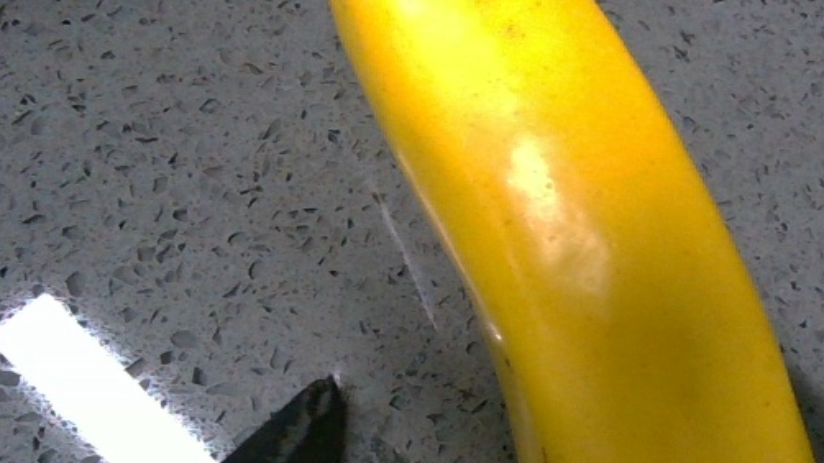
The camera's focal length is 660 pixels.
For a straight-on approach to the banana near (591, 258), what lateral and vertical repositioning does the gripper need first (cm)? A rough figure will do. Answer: Right: 0 cm / up: 3 cm.
